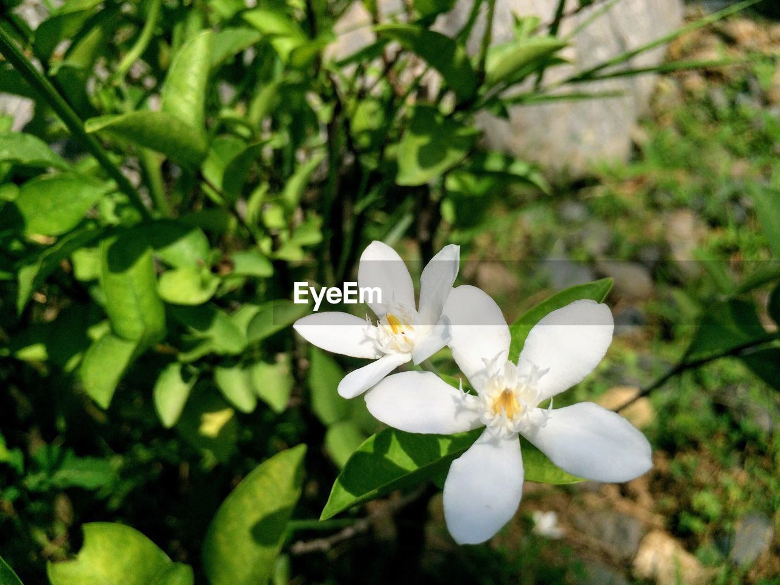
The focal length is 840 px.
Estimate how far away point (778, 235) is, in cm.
13.1
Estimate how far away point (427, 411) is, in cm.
11.0
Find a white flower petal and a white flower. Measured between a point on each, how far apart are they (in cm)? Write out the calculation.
White flower petal: pixel (591, 443), depth ≈ 10.9 cm
White flower: pixel (513, 409), depth ≈ 11.3 cm
Offset in the image plane ≈ 1.0 cm
Depth offset = 11.3 - 10.9 = 0.4 cm
Distance = √(offset in the image plane² + depth offset²) = √(1.0² + 0.4²) = 1.1 cm
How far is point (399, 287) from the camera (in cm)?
12.4
